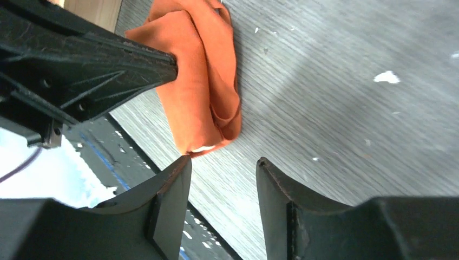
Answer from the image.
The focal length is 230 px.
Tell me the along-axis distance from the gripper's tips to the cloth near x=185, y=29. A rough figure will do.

roughly 0.08 metres

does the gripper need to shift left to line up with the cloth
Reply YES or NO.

YES

